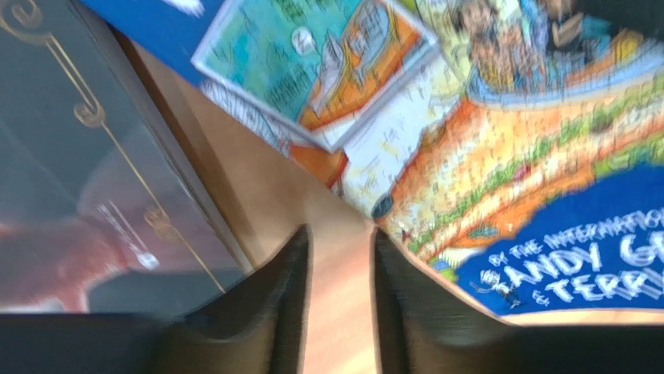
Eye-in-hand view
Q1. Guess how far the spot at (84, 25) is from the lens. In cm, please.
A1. 10.8 cm.

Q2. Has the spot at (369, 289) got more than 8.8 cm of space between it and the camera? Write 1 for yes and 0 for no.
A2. 1

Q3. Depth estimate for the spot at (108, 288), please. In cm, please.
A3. 14.4 cm.

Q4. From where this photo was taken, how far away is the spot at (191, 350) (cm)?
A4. 4.3 cm.

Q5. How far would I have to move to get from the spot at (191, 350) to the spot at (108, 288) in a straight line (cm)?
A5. 11.7 cm.

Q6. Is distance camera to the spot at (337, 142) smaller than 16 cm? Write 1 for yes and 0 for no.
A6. 1

